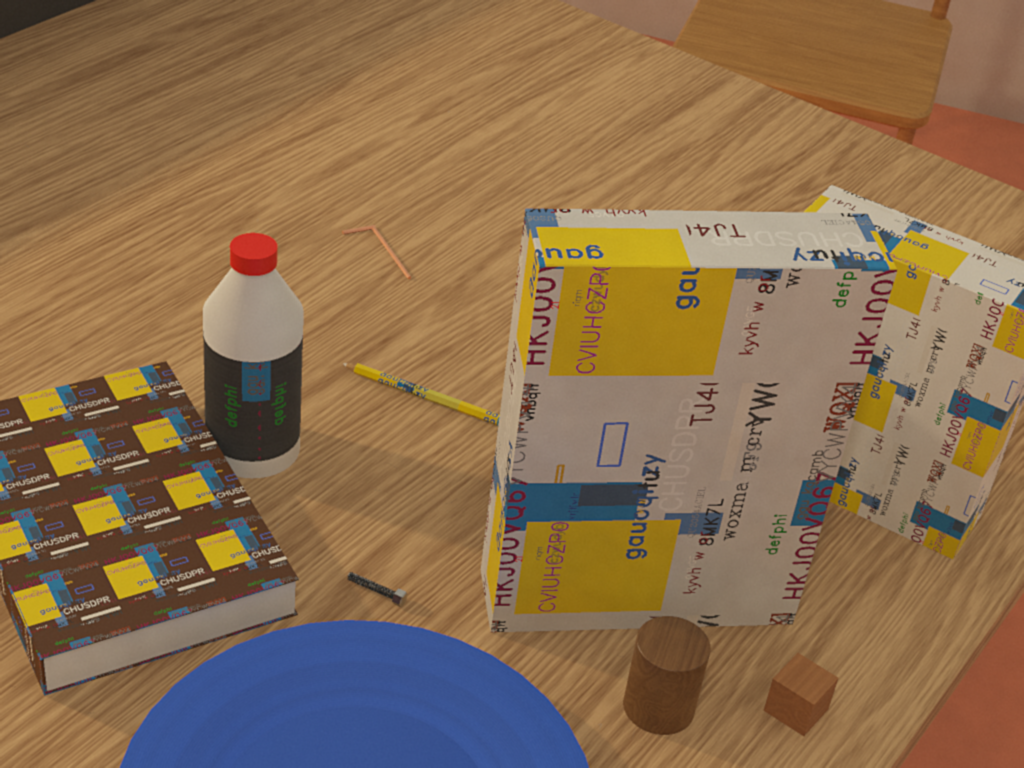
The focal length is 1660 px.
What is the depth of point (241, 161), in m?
1.451
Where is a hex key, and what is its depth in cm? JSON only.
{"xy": [383, 242], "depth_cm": 137.0}
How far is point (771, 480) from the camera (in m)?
0.992
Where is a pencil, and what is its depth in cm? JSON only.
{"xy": [424, 393], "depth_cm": 121.5}
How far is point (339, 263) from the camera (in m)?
1.345
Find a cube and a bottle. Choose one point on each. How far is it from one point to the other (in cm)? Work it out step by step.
Cube: at (800, 694), depth ~ 99.2 cm
Bottle: at (254, 361), depth ~ 107.3 cm
Difference across the image ~ 39.3 cm
Depth difference = 107.3 - 99.2 = 8.1 cm
Total distance = sqrt(difference across the image**2 + depth difference**2) = sqrt(39.3**2 + 8.1**2) = 40.1 cm
